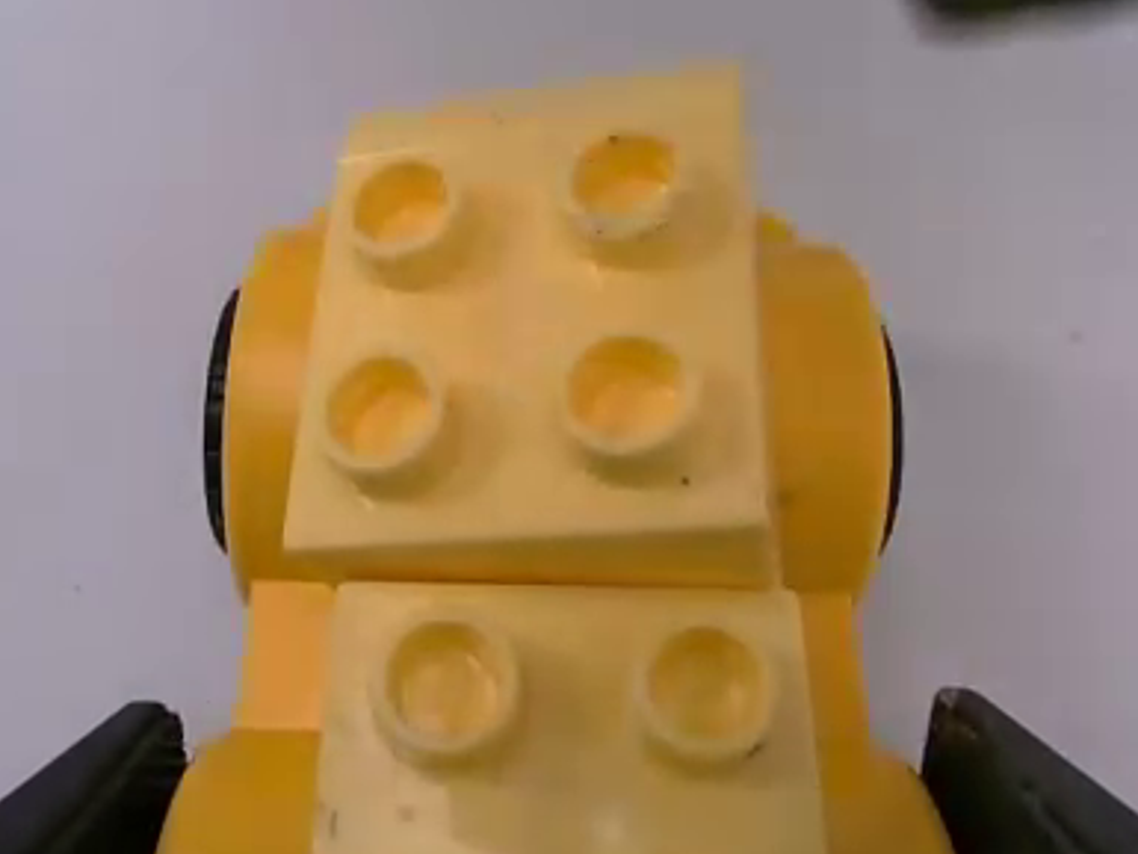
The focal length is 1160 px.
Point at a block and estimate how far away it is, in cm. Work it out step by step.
Position in the image: (569, 784)
Edges: (317, 806), (819, 811)
Apparent span = sqrt((819 - 317)^2 + (811 - 806)^2) = 502 px
Physical span: about 3.1 cm
Distance from the camera = focal length * physical span / apparent span = 1160 * 3.1 / 502 = 7.2 cm
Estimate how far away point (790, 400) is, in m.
0.089
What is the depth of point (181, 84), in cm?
15.7
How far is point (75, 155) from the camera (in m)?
0.150
